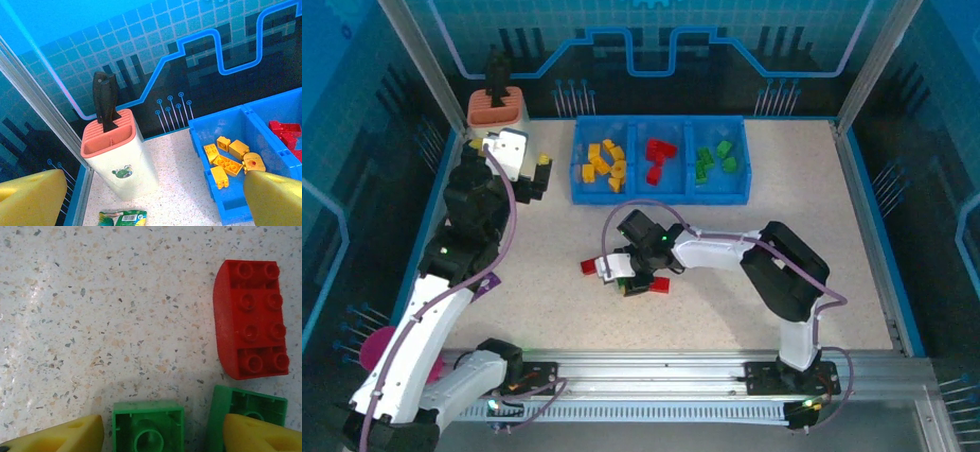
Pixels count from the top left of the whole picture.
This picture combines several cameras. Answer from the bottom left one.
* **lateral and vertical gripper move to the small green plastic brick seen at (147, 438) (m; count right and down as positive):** (-0.007, 0.008)
